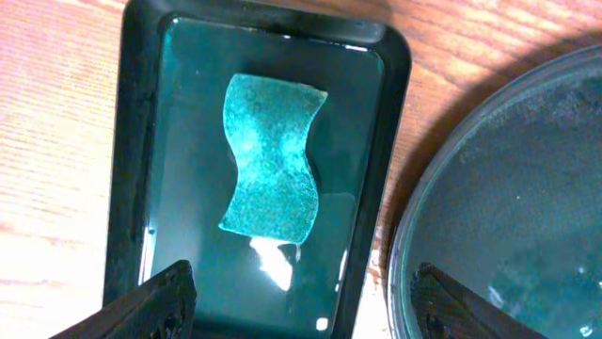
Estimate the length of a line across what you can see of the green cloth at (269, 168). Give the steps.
Actual span ≈ 11.4 cm
Edge pixels: (264, 238), (277, 79)
Span in pixels = √((277 − 264)² + (238 − 79)²) = 160 px
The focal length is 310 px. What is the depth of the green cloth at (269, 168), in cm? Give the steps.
Distance from the camera = focal length × actual span ÷ span in pixels = 310 × 11.4 ÷ 160 = 22.1 cm
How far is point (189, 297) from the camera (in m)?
0.098
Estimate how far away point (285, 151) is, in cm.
22.0
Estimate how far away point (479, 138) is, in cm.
24.1
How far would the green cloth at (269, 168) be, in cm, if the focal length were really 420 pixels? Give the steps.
Distance from the camera = focal length × actual span ÷ span in pixels = 420 × 11.4 ÷ 160 = 29.9 cm
